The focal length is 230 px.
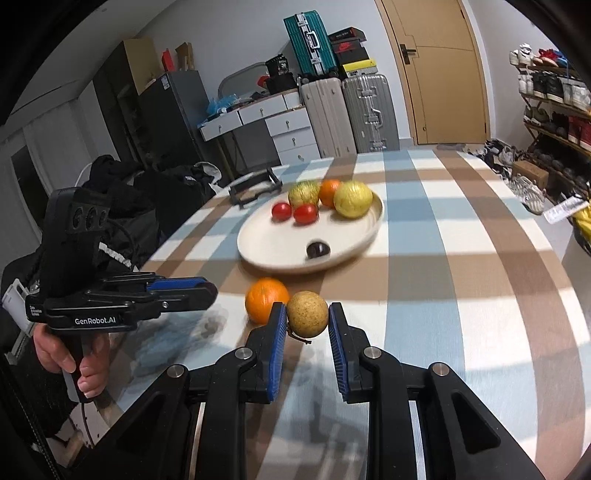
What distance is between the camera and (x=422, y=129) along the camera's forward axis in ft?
6.289

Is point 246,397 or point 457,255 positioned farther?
point 457,255

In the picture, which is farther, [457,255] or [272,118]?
[272,118]

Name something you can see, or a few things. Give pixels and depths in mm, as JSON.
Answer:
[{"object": "brown round fruit", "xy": [307, 314], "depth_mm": 113}, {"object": "tabletop", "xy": [462, 281], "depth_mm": 184}]

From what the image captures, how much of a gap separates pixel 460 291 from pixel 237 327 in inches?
8.92

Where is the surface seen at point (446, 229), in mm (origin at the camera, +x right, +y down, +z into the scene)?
(177, -33, 247)

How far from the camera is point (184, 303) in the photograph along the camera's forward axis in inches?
6.19

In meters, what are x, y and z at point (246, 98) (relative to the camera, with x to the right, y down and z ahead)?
(-0.599, -1.595, 1.832)

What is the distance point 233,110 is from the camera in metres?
1.694

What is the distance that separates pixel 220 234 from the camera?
1.339 ft

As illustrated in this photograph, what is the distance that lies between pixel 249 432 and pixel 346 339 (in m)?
0.128

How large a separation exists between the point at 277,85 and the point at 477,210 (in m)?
1.981

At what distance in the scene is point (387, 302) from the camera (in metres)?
0.197

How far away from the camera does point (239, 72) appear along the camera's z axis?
5.801 feet

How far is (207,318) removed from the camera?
243 millimetres

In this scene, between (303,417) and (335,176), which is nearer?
(303,417)

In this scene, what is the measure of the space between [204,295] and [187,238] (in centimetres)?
33.7

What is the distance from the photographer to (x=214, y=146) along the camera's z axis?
216.8 centimetres
